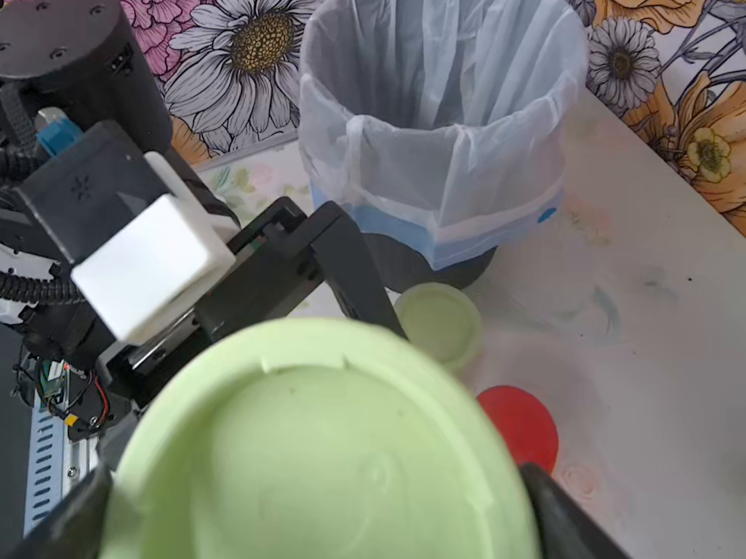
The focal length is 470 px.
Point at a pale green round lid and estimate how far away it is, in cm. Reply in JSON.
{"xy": [317, 488], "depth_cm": 8.8}
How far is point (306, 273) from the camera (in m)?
0.19
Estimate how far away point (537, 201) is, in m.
0.39
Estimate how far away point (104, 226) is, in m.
0.12
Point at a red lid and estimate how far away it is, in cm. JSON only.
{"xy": [526, 424], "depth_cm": 35.3}
